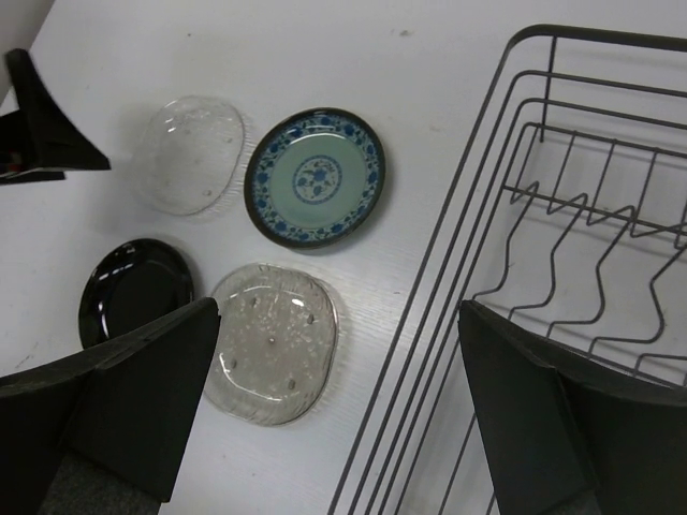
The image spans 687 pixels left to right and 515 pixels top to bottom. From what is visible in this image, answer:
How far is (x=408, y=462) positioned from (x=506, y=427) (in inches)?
10.81

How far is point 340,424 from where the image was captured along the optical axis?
36.8 cm

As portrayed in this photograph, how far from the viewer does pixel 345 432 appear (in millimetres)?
365

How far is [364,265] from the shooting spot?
0.40m

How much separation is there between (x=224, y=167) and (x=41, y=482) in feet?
1.42

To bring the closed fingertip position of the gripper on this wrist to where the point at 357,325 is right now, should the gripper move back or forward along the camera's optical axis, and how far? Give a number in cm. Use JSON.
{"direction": "forward", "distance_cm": 23.5}

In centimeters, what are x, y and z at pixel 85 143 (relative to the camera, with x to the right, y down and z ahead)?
(-25.9, -10.8, 40.3)

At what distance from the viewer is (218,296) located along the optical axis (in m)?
0.43

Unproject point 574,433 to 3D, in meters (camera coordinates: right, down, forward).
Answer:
(0.038, 0.031, 0.071)

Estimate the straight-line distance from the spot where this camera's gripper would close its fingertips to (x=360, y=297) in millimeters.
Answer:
242

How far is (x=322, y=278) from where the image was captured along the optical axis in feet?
1.33

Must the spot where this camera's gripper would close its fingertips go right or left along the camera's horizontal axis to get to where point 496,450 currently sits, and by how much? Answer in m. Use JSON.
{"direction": "right", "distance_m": 0.044}

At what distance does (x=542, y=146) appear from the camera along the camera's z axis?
1.221 feet

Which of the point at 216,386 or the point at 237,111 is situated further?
the point at 237,111

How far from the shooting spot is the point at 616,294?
0.33 m

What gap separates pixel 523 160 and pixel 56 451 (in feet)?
1.26

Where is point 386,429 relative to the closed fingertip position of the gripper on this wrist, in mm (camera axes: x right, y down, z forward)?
(35, 129, 206)

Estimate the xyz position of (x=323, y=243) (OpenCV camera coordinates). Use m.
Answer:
(-0.028, -0.011, 0.398)

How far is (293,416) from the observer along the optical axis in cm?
37.9

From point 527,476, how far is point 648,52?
0.42 metres

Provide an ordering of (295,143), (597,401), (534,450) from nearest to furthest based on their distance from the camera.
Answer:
1. (597,401)
2. (534,450)
3. (295,143)

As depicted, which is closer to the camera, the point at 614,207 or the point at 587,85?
the point at 614,207

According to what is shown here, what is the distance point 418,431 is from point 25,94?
1.417 feet

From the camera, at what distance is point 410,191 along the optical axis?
399 mm

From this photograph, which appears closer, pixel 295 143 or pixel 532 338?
pixel 532 338

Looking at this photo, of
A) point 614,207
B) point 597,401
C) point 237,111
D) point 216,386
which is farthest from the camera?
point 237,111

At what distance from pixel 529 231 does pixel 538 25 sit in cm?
15.8
